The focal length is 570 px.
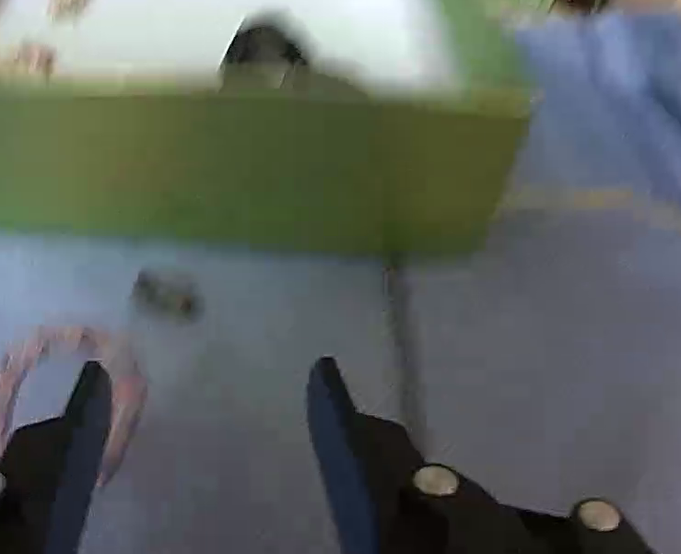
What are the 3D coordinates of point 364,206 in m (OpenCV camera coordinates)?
(0.008, -0.022, 0.182)

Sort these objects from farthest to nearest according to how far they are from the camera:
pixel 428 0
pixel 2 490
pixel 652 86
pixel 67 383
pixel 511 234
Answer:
pixel 652 86 > pixel 428 0 > pixel 511 234 > pixel 67 383 > pixel 2 490

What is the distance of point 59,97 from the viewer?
0.14m

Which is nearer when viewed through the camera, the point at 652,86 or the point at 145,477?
the point at 145,477

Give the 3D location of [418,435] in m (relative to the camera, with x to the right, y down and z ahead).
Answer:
(0.025, 0.048, 0.170)

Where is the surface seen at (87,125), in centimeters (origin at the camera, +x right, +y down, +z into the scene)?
(-7.2, -4.3, 14.7)

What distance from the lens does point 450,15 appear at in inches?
8.90

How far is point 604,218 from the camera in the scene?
0.770 feet

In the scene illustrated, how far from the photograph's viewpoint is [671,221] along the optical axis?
0.792ft

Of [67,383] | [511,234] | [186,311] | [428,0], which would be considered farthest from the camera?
[428,0]

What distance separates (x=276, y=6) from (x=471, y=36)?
0.15 m

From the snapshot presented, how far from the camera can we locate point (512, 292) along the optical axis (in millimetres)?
205

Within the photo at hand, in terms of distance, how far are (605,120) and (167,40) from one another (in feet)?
0.80

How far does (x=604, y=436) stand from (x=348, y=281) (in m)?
0.11

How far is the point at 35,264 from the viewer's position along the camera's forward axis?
0.18m

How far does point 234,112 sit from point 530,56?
23.1 cm

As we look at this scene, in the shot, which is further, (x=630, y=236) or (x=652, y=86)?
(x=652, y=86)

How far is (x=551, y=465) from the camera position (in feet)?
0.55

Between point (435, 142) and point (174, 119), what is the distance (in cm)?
7.5

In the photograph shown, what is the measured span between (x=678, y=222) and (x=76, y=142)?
263mm

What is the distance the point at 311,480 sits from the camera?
0.16 meters

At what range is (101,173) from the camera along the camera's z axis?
0.536 ft

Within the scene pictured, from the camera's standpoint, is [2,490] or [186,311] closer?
[2,490]
